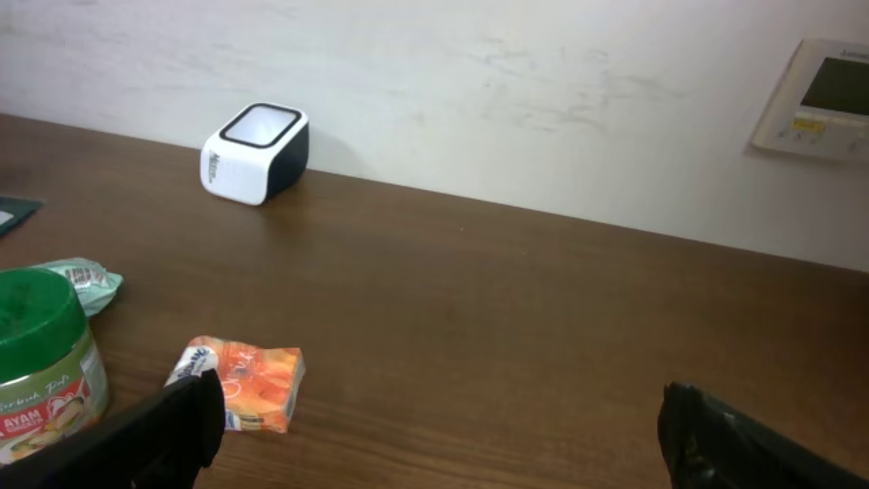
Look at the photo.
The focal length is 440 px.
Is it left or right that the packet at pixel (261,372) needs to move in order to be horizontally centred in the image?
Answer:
Right.
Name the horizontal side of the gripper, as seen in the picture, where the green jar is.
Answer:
Left.
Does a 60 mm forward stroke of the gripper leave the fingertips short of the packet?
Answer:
Yes.
